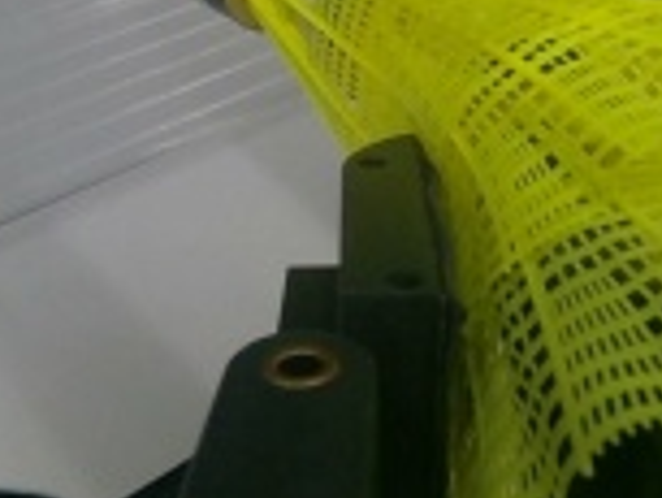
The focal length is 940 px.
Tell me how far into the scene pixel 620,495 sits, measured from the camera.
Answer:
Pixel 620,495 lies at roughly 7 centimetres from the camera.
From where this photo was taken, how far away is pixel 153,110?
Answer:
Looking through the camera, pixel 153,110 is about 24 centimetres away.
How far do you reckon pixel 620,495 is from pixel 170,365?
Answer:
The straight-line distance between pixel 620,495 and pixel 170,365 is 14 centimetres.
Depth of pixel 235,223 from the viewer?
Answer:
Pixel 235,223 sits 23 centimetres from the camera.
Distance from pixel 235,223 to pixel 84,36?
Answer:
The distance separating pixel 84,36 and pixel 235,223 is roughly 6 centimetres.
